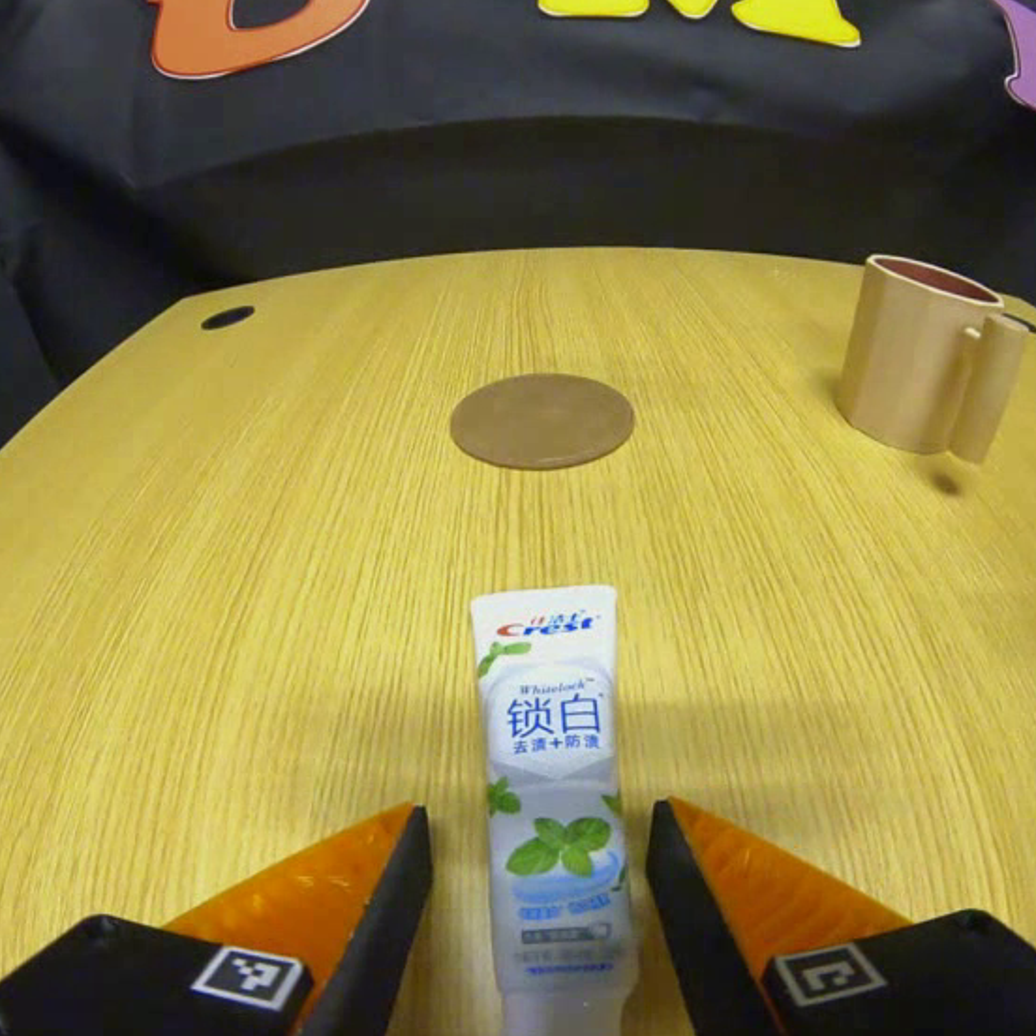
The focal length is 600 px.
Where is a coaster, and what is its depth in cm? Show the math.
Location: (543, 421)
Opposite edges: (451, 422), (635, 422)
Size in the image = 635 − 451 = 184 px
Physical size ≈ 9.3 cm
Distance from the camera = focal length × physical size ÷ size in the image = 600 × 9.3 ÷ 184 = 30.3 cm
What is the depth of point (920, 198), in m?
0.449
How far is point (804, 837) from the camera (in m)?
0.141
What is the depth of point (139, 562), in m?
0.229
